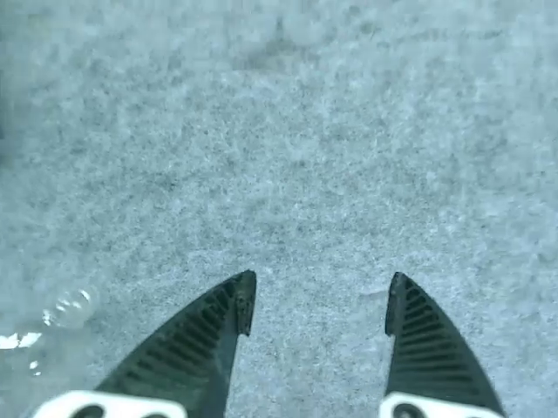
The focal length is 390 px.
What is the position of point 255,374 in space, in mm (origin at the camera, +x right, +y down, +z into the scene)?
(-16, 81, 194)

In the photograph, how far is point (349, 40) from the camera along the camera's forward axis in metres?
0.175

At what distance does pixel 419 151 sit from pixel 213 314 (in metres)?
0.127

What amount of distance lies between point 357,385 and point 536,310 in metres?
0.099

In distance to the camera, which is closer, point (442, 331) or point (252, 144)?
point (442, 331)

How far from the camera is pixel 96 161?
0.175m

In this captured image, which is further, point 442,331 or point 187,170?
point 187,170

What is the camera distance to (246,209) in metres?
0.182

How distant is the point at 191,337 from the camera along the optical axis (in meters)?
0.096

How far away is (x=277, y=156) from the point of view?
0.590ft

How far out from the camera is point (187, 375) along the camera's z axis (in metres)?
0.084

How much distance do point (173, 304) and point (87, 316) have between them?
3.9cm

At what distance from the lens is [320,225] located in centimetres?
18.6

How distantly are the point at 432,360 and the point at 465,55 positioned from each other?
0.146 m

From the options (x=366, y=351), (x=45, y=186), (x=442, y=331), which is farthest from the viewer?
(x=366, y=351)

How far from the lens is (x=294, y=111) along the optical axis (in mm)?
178

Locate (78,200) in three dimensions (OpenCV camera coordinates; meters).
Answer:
(-0.094, -0.004, 0.177)

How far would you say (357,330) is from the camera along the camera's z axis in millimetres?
195

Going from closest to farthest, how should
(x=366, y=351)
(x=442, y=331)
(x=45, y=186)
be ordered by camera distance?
(x=442, y=331)
(x=45, y=186)
(x=366, y=351)

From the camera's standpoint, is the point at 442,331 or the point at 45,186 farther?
the point at 45,186

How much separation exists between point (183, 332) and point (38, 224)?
0.119m

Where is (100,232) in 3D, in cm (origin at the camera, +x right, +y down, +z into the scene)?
(-8.5, 1.1, 17.9)

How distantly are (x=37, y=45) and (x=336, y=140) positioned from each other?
0.441 feet
